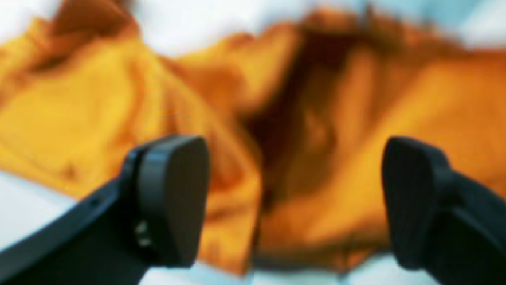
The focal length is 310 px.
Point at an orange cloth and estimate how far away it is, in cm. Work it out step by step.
Location: (297, 97)
Edges: (228, 271), (252, 36)
Size in pixels = sqrt((252 - 228)^2 + (271 - 36)^2) = 236 px
Real size ≈ 17.7 cm
Distance = focal length * real size / size in pixels = 310 * 17.7 / 236 = 23.2 cm
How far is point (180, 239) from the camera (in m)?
0.084
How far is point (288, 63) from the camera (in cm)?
22.8
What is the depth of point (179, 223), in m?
0.083
